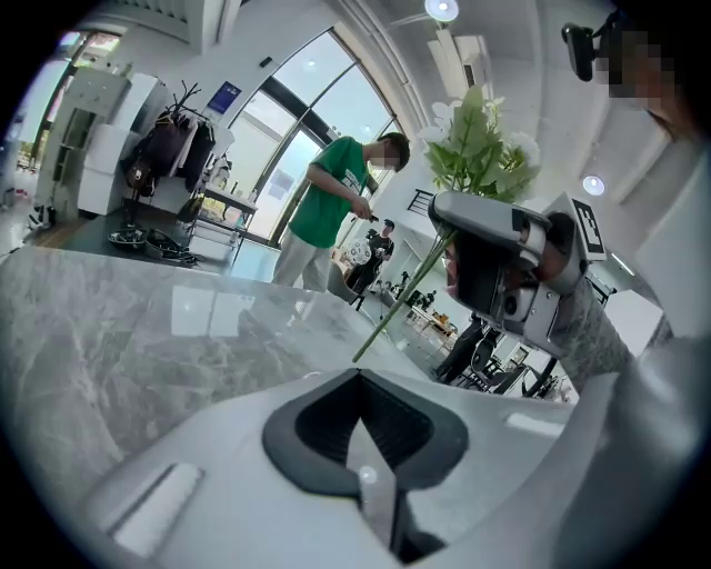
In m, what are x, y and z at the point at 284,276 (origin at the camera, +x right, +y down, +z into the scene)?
(-0.464, -0.078, 1.027)

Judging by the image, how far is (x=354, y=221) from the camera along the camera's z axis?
4.233 meters

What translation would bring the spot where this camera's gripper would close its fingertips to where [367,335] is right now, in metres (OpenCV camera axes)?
(0.030, 0.130, 0.533)

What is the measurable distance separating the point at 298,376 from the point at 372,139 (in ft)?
15.378

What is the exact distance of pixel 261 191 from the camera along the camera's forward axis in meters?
2.579

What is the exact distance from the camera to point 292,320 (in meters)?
0.452

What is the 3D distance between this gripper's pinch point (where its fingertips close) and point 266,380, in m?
0.241

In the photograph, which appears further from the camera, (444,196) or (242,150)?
(242,150)

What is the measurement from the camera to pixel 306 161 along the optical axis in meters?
2.752

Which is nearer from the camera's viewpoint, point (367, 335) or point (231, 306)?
point (231, 306)

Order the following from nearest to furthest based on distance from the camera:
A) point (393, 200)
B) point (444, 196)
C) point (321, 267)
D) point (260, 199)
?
point (444, 196)
point (321, 267)
point (260, 199)
point (393, 200)

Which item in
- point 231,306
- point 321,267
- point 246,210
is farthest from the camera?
point 246,210

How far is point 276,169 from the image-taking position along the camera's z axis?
2.503 meters

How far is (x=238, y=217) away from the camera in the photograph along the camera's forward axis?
2002 mm

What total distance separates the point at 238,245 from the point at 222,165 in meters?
1.167

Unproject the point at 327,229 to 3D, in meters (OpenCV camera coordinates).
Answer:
(-0.186, -0.363, 0.996)

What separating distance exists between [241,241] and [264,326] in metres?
2.208

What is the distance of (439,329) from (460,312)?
111.2 cm

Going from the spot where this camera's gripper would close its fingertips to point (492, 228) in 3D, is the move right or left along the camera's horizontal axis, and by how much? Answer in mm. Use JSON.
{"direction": "right", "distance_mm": 95}

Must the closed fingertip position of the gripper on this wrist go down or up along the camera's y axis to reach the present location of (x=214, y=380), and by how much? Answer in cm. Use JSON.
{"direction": "down", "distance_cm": 8.6}

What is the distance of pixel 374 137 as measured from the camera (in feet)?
10.403

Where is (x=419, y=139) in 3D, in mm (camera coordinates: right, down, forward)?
(1685, -4060, 3547)

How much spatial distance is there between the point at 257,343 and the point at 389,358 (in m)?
0.425

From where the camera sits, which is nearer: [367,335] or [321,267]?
[367,335]

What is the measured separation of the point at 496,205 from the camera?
0.101 m

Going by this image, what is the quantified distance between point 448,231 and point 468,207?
0.093 ft

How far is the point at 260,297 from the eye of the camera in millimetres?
449
